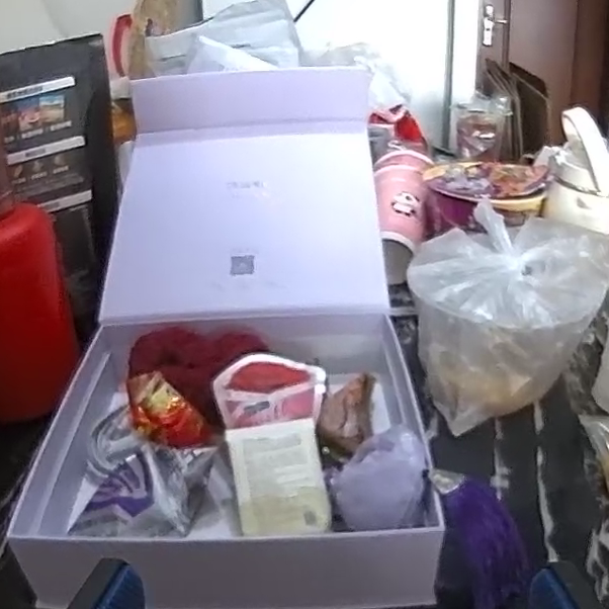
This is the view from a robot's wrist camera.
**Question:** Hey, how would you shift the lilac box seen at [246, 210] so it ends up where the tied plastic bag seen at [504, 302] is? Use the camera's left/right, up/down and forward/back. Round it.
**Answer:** Right: 0.19 m / down: 0.09 m / back: 0.10 m

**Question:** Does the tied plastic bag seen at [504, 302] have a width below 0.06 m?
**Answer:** No

